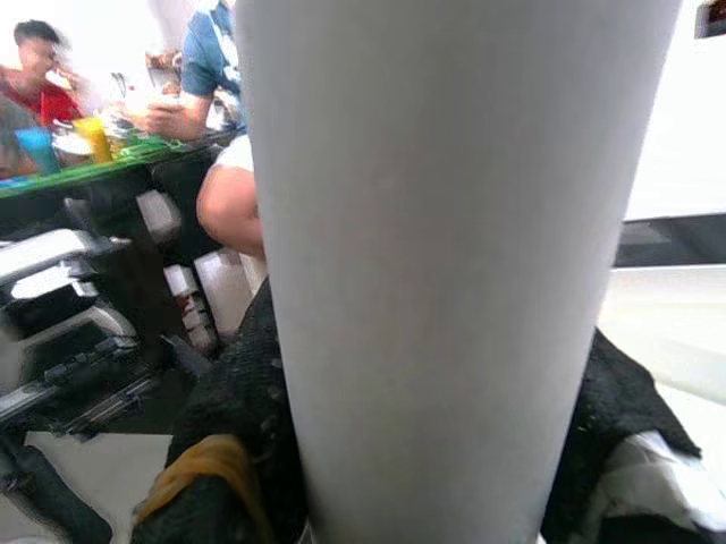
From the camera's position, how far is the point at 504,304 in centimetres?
4.9

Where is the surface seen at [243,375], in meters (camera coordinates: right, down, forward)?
(-0.015, 0.014, 0.060)

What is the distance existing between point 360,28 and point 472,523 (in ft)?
0.181

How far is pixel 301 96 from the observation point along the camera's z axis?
0.143ft

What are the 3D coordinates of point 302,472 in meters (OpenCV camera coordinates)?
(-0.008, 0.027, 0.061)

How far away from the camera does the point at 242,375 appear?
0.060 meters

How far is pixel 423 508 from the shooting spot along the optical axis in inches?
2.12

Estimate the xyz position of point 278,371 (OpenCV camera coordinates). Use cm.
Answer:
(-1.1, 1.4, 6.1)

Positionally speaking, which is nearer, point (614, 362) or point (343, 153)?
point (343, 153)

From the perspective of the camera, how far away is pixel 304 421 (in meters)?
0.055

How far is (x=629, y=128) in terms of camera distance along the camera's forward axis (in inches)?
1.79

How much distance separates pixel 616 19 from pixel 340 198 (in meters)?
0.029

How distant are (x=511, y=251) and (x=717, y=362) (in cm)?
34.3

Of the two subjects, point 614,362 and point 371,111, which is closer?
point 371,111

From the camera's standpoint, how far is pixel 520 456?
53 mm

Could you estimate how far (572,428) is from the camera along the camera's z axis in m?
0.058

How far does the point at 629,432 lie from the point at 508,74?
44 millimetres

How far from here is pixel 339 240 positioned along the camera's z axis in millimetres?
48

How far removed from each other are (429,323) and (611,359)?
0.108 feet

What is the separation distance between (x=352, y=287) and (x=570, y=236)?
2.3cm
